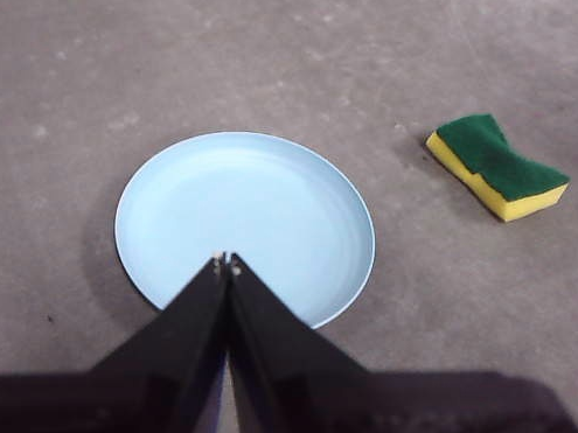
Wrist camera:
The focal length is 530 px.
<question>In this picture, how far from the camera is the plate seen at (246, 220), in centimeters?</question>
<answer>44 cm.</answer>
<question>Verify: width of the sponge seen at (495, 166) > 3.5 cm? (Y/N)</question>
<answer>Y.</answer>
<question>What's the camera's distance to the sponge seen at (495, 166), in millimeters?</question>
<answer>475 mm.</answer>
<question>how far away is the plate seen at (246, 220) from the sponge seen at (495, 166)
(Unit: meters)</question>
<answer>0.23 m.</answer>
